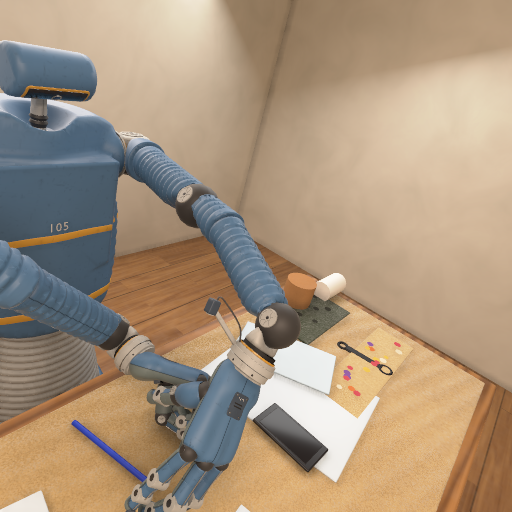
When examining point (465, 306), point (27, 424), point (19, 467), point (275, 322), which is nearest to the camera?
point (275, 322)

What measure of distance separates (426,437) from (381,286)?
6.810ft

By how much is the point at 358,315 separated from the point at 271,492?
0.837m

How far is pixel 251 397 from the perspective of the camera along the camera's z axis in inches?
27.22

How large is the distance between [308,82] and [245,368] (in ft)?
9.427

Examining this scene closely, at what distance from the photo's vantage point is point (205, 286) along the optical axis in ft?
9.325

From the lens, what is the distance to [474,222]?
2590 mm

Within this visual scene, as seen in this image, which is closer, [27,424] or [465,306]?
[27,424]

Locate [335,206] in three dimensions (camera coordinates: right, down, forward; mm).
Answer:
(624, -388, 3162)

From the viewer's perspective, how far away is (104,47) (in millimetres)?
2116

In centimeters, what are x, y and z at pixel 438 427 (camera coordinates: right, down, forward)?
(50.6, 47.5, 111.7)

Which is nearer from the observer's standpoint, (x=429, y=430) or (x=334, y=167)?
(x=429, y=430)

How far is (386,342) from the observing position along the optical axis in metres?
1.414

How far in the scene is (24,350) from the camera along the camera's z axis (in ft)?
3.959

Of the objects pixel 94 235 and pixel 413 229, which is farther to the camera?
pixel 413 229

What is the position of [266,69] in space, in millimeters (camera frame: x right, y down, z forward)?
(82, -1463, 3162)

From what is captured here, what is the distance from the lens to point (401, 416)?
111.7 cm

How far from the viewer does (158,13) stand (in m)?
2.257

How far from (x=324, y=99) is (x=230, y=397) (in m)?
2.811

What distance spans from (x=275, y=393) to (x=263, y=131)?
2.752 meters

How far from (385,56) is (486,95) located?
700 millimetres

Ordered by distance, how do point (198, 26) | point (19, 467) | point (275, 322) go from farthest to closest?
point (198, 26) > point (19, 467) > point (275, 322)

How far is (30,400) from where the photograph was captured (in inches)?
49.52
